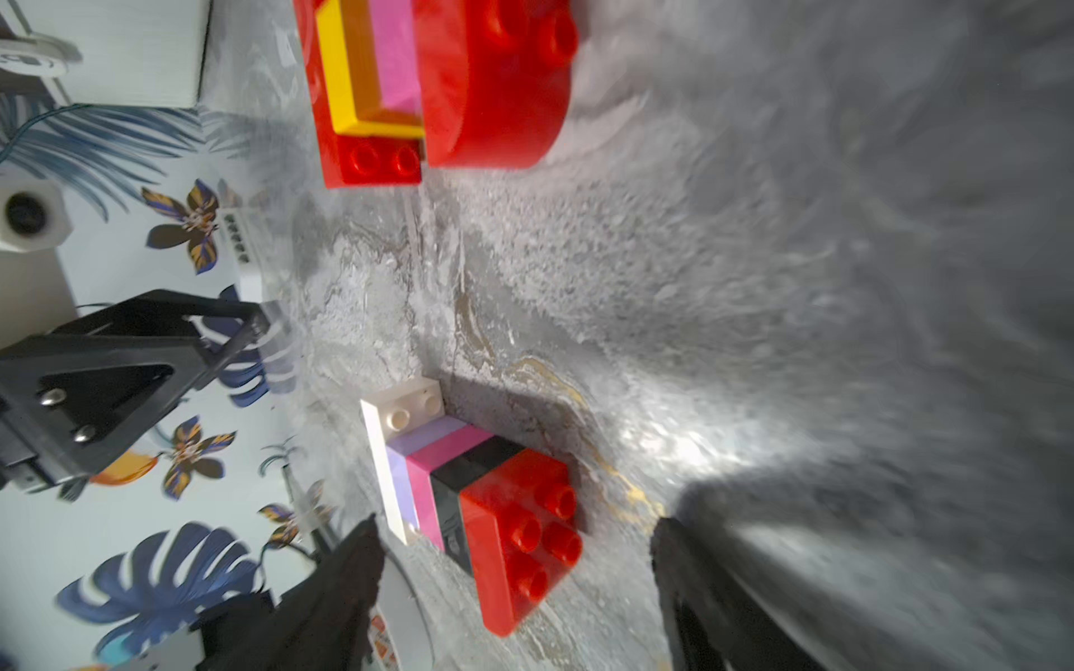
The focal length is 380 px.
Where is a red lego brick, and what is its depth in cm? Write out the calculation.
Location: (520, 504)
Edge pixels: (469, 551), (574, 531)
Apparent size = sqrt((574 - 469)^2 + (551 - 531)^2) = 107 px
Actual size: about 3.4 cm
Distance from the camera = focal length * actual size / apparent size = 380 * 3.4 / 107 = 12.1 cm
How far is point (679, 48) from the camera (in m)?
0.07
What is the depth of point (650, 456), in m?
0.10
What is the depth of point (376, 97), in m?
0.10
